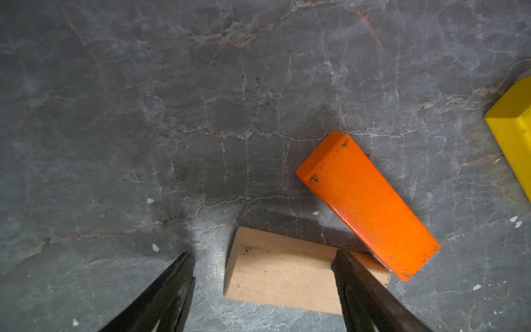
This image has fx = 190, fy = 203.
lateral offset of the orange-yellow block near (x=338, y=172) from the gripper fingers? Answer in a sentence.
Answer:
Measured sideways from the fingers, the position of the orange-yellow block near (x=338, y=172) is 33 millimeters to the right.
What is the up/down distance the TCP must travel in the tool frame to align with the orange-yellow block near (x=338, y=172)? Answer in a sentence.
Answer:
The tool-frame vertical offset from the gripper line to the orange-yellow block near (x=338, y=172) comes out to 45 millimeters up.
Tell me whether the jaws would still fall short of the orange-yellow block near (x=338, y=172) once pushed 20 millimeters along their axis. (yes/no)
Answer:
No.
